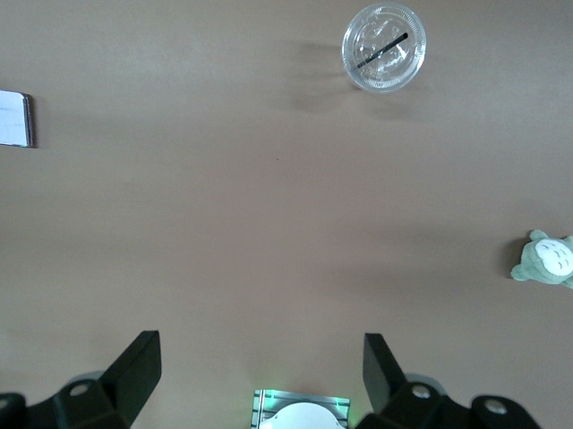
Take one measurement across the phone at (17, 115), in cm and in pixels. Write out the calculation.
Physical span ≈ 8.6 cm
Opposite edges: (17, 92), (17, 146)
Span in the image = 146 − 92 = 54 px
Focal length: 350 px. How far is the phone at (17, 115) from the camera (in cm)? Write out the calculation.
Depth = focal length × physical span / span in the image = 350 × 8.6 / 54 = 55.7 cm
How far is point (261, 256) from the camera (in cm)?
62.9
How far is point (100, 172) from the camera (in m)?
0.599
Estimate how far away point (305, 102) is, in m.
0.560
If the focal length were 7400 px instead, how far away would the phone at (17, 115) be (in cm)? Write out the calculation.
Depth = focal length × physical span / span in the image = 7400 × 8.6 / 54 = 1178.5 cm
